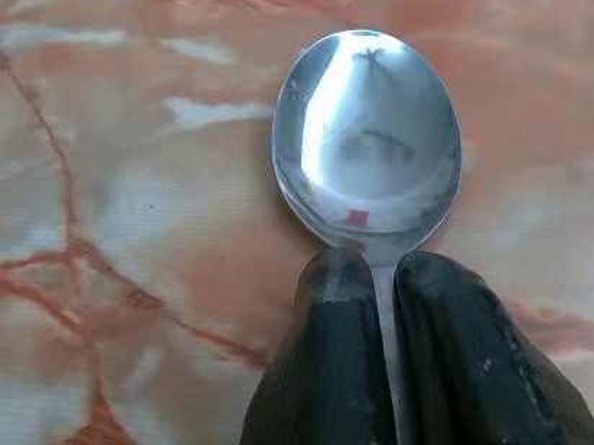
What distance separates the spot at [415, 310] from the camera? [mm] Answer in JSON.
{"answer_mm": 84}

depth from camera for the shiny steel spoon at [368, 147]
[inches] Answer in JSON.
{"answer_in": 5.4}

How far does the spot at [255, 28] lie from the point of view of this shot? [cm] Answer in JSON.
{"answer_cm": 17.8}

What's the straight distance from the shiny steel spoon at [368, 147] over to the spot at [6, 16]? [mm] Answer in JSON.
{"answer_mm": 127}

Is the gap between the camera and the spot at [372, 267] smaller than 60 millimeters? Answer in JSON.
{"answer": false}

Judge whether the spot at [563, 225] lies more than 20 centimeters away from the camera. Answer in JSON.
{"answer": false}

